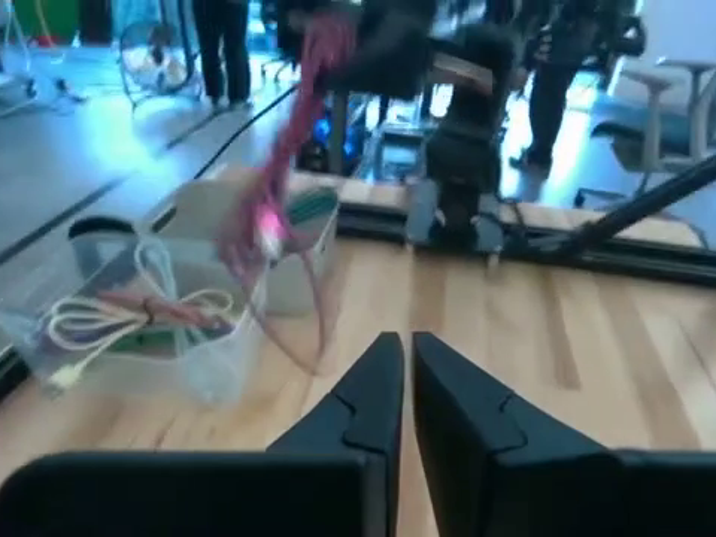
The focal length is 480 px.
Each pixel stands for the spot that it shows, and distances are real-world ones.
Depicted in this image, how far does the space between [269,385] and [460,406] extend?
15.00 inches

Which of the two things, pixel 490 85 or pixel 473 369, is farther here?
pixel 490 85

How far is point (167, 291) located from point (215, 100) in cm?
368.1

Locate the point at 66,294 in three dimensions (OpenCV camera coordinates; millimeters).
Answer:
(-281, 25, 467)

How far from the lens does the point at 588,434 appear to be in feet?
1.306

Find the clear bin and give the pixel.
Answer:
(130,321)

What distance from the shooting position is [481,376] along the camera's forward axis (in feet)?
0.266

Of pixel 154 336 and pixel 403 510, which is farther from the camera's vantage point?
pixel 154 336

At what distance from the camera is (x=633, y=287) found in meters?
0.582

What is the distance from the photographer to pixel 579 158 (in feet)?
10.299

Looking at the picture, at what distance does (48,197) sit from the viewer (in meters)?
2.449

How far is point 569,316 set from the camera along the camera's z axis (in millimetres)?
527

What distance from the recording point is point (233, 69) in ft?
11.865

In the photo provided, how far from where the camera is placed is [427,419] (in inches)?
3.47

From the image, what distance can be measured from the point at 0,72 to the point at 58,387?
14.197 feet

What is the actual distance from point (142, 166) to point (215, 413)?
277.2 centimetres

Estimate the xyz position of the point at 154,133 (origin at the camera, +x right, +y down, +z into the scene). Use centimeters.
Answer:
(-137.3, -91.0, 327.5)

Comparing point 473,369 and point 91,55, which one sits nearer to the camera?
point 473,369
